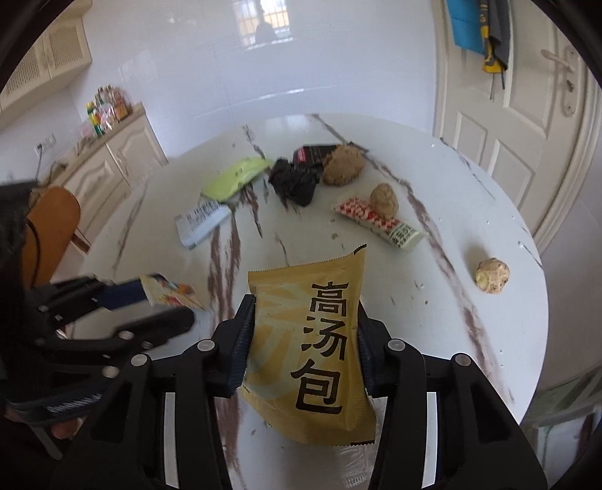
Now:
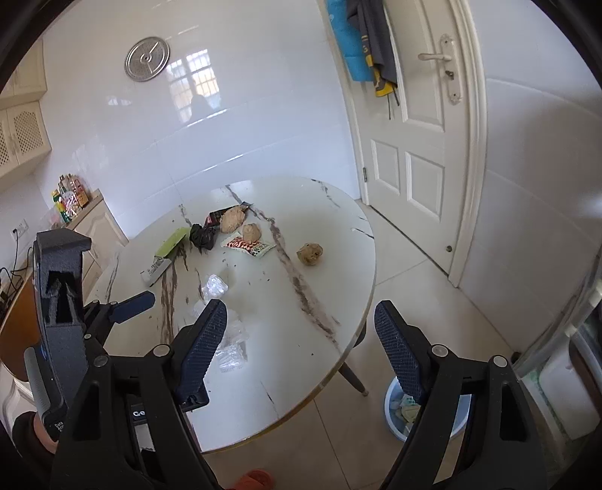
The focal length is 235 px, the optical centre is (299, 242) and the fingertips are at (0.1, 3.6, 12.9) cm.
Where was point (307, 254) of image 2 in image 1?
[497, 280]
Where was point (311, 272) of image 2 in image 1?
[486, 305]
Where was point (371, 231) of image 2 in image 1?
[537, 254]
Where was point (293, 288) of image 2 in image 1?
[466, 329]
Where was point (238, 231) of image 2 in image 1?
[355, 189]
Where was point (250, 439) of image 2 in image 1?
out of view
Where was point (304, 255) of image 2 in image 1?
[493, 279]
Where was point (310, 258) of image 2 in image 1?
[498, 286]
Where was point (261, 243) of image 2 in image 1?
[404, 224]
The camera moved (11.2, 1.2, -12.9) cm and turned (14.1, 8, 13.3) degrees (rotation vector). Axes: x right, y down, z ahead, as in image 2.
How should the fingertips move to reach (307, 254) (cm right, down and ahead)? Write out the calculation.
In image 1: (497, 280)
Lens distortion: too large to triangulate
Estimated depth ≈ 25.6 cm
Right of the camera = (x − centre x) × depth / focal length = (307 − 299) × 25.6 / 235 = 0.9 cm
Down from the camera = (y − centre y) × depth / focal length = (254 − 242) × 25.6 / 235 = 1.3 cm
Offset = (right, down, depth) − fingertips = (0.9, 1.3, 25.6) − (0.1, 3.6, 12.9) = (0.8, -2.3, 12.7) cm
Between the fingers? no
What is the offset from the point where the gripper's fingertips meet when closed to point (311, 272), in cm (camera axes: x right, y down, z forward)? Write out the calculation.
In image 1: (486, 305)
Lens distortion: too large to triangulate
Estimated depth ≈ 25.7 cm
Right of the camera = (x − centre x) × depth / focal length = (311 − 299) × 25.7 / 235 = 1.3 cm
Down from the camera = (y − centre y) × depth / focal length = (272 − 242) × 25.7 / 235 = 3.3 cm
Offset = (right, down, depth) − fingertips = (1.3, 3.3, 25.7) − (0.1, 3.6, 12.9) = (1.2, -0.3, 12.8) cm
Between the fingers? no
